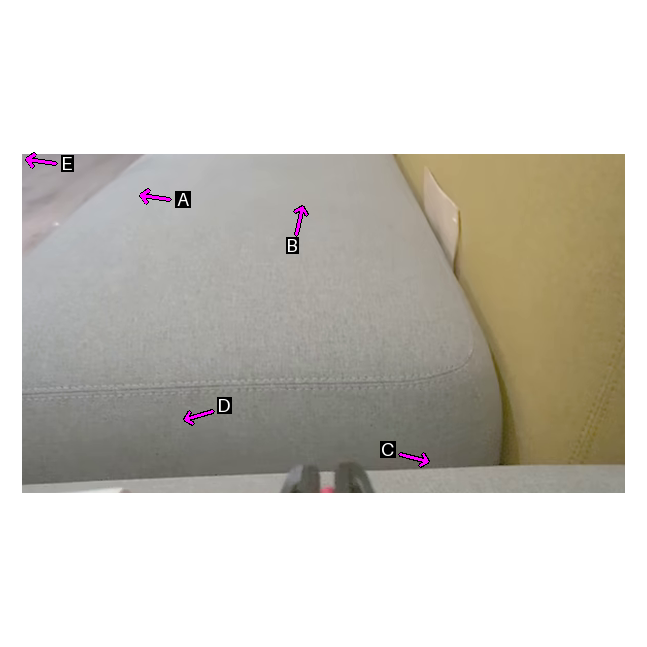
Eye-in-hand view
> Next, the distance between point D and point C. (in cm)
21.1 cm
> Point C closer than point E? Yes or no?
Yes
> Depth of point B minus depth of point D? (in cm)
30.2 cm
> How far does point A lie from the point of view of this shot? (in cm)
80.3 cm
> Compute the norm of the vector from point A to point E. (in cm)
266.5 cm
